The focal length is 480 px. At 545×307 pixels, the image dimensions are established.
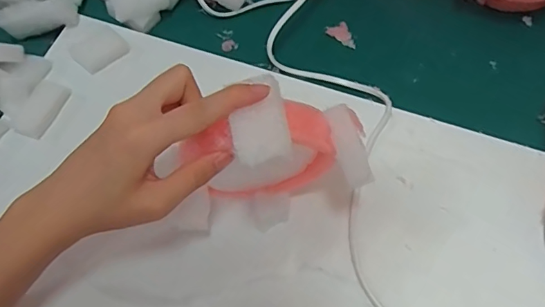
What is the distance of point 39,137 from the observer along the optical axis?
390mm

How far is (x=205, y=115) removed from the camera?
0.836 feet

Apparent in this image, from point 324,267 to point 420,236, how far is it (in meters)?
0.078

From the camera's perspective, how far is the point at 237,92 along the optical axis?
257 mm

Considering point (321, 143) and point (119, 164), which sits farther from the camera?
point (321, 143)

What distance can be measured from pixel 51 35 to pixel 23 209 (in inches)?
8.50

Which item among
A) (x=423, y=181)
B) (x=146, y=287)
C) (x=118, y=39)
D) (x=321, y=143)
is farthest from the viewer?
(x=118, y=39)

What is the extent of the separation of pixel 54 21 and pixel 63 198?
9.50 inches

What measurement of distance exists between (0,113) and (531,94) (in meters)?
0.459

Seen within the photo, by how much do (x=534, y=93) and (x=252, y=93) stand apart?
0.308 meters

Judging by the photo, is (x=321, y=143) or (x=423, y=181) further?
(x=423, y=181)

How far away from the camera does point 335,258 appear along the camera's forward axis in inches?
13.92

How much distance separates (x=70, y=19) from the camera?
0.442 metres

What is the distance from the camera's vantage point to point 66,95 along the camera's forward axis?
1.340 ft

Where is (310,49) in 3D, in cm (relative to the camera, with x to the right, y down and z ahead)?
(3.6, -9.7, 45.1)

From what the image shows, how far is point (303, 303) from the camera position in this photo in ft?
1.113

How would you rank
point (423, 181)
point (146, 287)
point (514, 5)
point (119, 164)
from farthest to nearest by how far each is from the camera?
point (514, 5) > point (423, 181) > point (146, 287) > point (119, 164)

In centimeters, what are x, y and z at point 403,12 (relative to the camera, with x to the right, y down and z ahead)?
(12.8, -13.8, 47.5)

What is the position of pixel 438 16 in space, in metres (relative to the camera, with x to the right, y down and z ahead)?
(0.163, -0.134, 0.476)

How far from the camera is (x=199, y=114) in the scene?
10.06 inches

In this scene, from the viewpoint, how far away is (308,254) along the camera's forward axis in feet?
1.160

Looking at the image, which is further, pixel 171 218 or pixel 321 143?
pixel 171 218

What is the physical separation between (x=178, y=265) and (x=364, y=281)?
13.3cm
